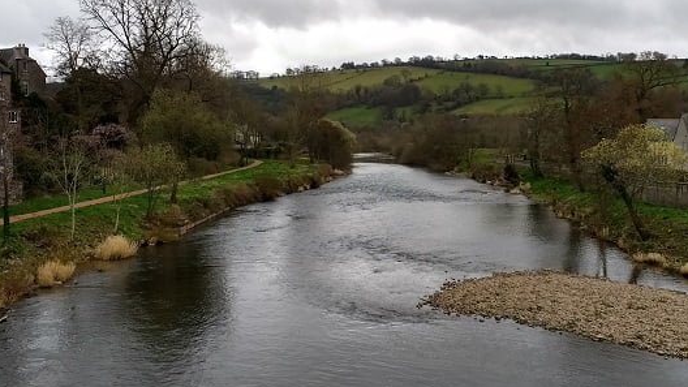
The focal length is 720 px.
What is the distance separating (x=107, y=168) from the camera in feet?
152

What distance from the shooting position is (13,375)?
17158 millimetres

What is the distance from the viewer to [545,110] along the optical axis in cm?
6238

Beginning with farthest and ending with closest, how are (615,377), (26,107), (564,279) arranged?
(26,107) > (564,279) > (615,377)

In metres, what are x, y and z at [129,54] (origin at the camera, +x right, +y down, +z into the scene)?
(-18.12, -11.84, 61.56)

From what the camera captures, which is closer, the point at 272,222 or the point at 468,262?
the point at 468,262

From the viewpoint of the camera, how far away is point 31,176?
139 ft

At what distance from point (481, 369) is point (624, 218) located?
2606 cm

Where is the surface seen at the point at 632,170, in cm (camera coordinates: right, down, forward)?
(1478, -119, 3607)

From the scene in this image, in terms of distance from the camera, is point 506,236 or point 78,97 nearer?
point 506,236

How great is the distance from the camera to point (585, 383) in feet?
54.6

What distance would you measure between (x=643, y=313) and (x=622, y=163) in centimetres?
1613

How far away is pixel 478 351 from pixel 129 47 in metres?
49.8

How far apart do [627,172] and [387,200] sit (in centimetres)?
2281

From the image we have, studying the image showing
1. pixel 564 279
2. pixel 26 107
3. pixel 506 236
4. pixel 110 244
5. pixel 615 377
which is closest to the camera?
pixel 615 377

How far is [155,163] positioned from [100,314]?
17.2m

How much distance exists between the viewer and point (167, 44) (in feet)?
204

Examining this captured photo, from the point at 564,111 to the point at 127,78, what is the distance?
37.7 m

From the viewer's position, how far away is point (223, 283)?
2724 centimetres

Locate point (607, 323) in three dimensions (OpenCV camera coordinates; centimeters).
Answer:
(781, 385, 2108)

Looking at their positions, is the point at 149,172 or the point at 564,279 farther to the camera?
the point at 149,172

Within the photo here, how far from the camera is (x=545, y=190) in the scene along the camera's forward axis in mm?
61470

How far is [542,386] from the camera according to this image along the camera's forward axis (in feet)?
54.2
